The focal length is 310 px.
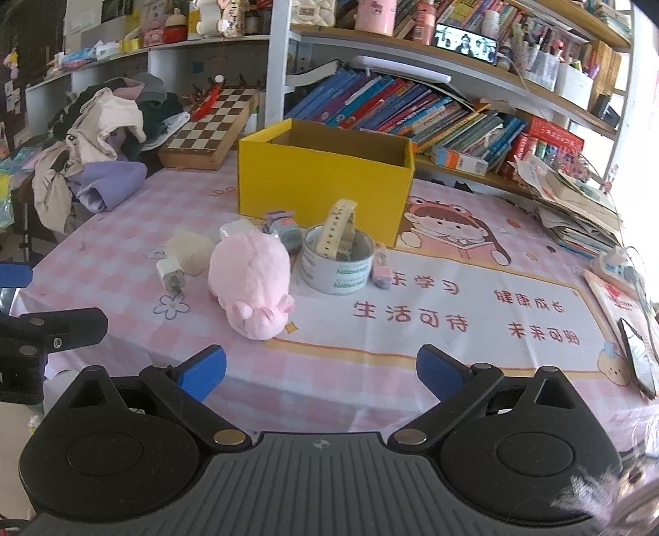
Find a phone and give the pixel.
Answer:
(640, 358)

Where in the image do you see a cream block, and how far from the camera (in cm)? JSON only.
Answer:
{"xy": [189, 251], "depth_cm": 32.8}

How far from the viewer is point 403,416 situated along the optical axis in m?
0.24

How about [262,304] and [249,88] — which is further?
[249,88]

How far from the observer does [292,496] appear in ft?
0.13

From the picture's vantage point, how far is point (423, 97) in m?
0.65

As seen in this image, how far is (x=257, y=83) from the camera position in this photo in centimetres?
84.6

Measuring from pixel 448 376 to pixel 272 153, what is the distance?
360 mm

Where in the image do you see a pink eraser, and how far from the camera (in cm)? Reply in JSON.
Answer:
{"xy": [381, 266], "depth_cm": 36.4}

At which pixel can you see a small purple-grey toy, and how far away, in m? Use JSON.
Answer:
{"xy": [283, 226], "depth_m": 0.369}

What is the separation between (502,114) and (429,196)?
388 mm

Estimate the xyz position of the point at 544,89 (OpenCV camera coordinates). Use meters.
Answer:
(0.542, -0.447, 0.488)

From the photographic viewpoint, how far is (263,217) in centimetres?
45.0

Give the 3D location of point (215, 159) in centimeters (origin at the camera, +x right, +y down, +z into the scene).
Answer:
(-21.5, -23.8, 57.9)

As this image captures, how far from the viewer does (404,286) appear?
1.202ft

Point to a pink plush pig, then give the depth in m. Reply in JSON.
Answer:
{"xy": [251, 285], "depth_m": 0.247}

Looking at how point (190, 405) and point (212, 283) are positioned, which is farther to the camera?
point (212, 283)

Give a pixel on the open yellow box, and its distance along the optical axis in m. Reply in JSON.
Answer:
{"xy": [321, 181], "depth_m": 0.392}

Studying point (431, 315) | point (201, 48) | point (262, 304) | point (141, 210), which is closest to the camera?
point (262, 304)

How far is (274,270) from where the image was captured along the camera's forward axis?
0.26 metres

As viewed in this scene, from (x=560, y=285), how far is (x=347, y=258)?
0.39 metres

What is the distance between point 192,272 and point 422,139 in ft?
2.18

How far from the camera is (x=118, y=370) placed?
0.28 meters
